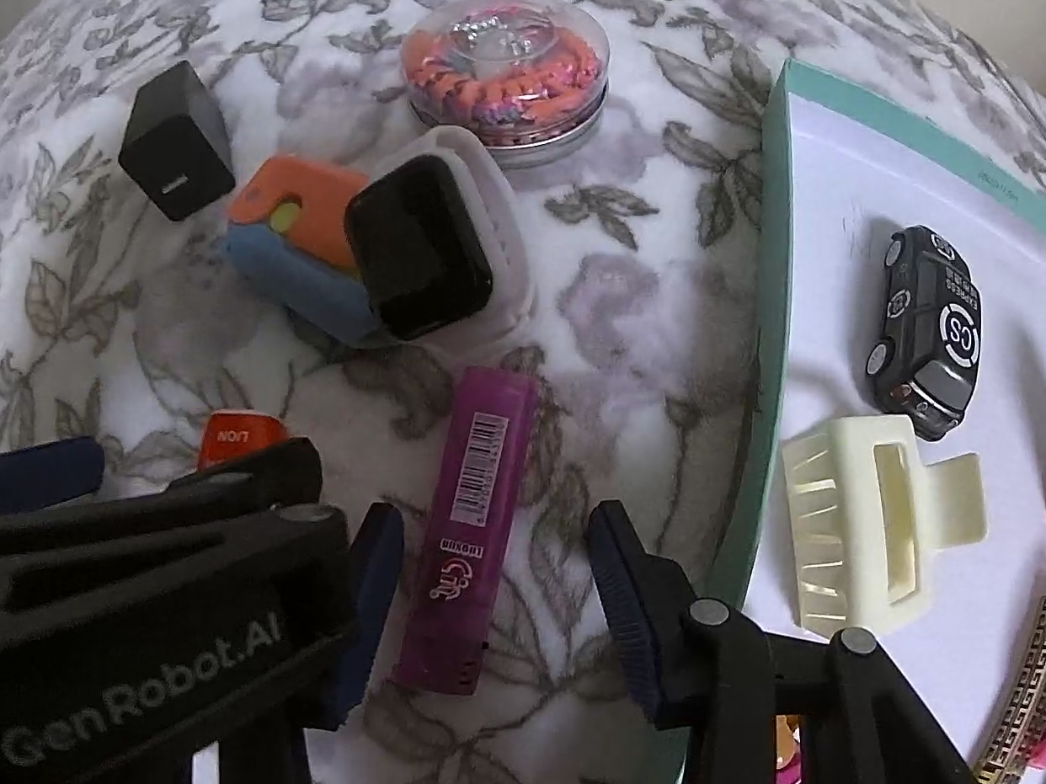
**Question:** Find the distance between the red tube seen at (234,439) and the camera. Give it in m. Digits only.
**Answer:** 0.118

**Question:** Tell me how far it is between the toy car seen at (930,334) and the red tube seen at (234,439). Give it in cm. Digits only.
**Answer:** 18.5

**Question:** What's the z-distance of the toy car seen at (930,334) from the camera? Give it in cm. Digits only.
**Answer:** 10.3

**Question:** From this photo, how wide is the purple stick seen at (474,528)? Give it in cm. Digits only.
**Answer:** 1.9

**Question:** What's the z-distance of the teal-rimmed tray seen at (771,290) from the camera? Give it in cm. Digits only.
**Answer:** 12.3

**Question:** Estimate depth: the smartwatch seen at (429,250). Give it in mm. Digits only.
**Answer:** 106

